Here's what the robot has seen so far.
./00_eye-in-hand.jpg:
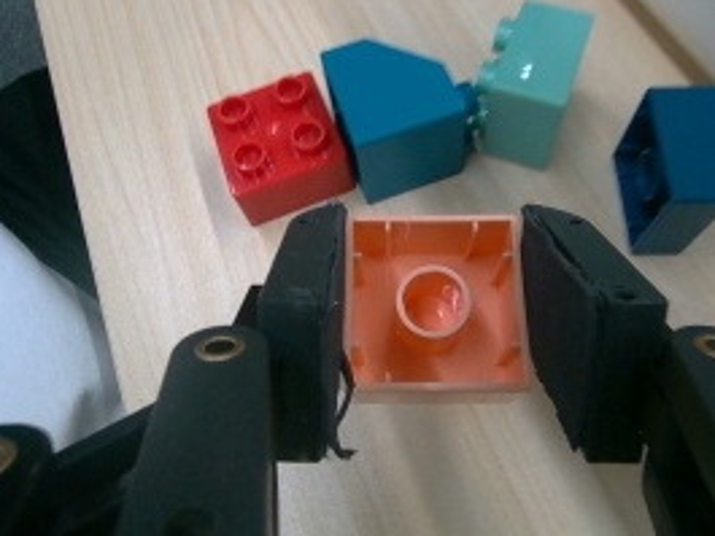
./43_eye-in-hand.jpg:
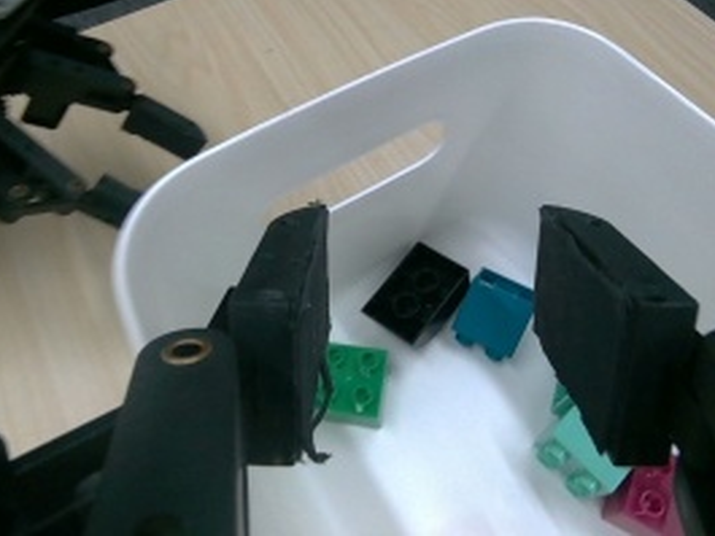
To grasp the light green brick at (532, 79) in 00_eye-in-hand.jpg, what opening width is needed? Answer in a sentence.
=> The physical width of the light green brick at (532, 79) in 00_eye-in-hand.jpg comes out to 2.2 cm.
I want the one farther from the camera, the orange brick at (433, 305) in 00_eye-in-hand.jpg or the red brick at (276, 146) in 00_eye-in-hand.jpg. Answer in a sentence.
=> Of the orange brick at (433, 305) in 00_eye-in-hand.jpg and the red brick at (276, 146) in 00_eye-in-hand.jpg, the one farther from the camera is the red brick.
